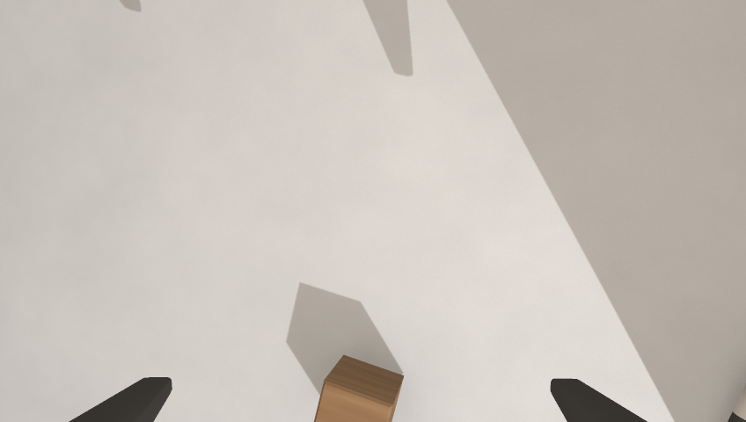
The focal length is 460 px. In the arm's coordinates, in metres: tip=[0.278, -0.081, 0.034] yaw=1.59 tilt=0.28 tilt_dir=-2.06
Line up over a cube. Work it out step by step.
Cube: at (358, 393)
Going straight down, the gripper lands at: (413, 295)
Offset right in the picture ~ -0.017 m
Offset up in the picture ~ -0.034 m
Picture right, in the arm's axes = (cos(yaw), sin(yaw)) = (cos(1.59), sin(1.59)) = (-0.019, 1.000)
Picture up, in the arm's axes = (-sin(yaw), cos(yaw)) = (-1.000, -0.019)
Move = offset right * picture right + offset up * picture up = -0.017 * (-0.019, 1.000) + (-0.034) * (-1.000, -0.019) = (0.034, -0.016) m
Target = tip + move = (0.278, -0.081) + (0.034, -0.016) = (0.312, -0.097) m
Distance to move = sqrt(0.034**2 + (-0.016)**2) = 0.038 m
Lined up before the move (within 0.02 m)? 0.038 >= 0.02, so no
